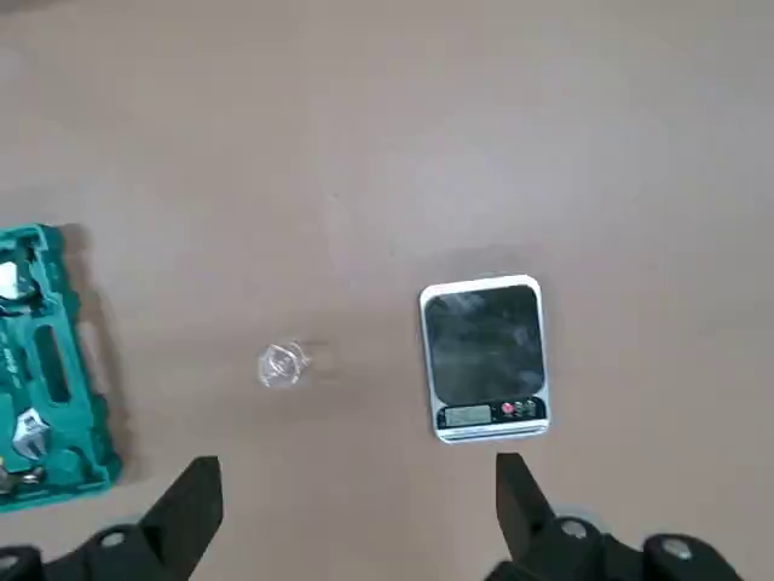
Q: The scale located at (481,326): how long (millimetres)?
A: approx. 206 mm
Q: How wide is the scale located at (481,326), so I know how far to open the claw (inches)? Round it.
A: approx. 6 in
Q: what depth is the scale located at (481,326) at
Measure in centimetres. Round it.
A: approx. 58 cm
